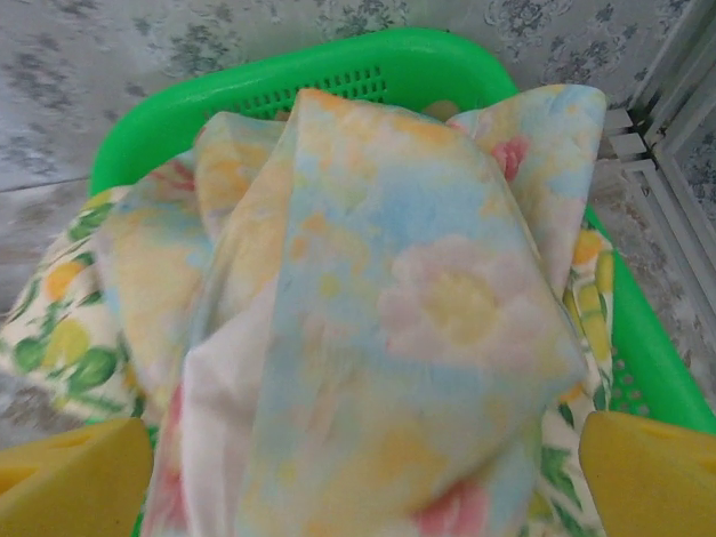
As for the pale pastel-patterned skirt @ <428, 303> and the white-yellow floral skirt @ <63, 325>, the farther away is the white-yellow floral skirt.
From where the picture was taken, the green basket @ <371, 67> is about 30.3 cm away.
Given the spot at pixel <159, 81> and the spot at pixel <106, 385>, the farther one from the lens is the spot at pixel <159, 81>.
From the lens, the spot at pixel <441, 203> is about 15.1 cm away.
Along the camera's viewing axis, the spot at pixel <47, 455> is 7.4 cm out.
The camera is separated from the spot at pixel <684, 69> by 34.9 cm.
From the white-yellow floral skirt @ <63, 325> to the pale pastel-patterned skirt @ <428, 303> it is 17.5 cm.
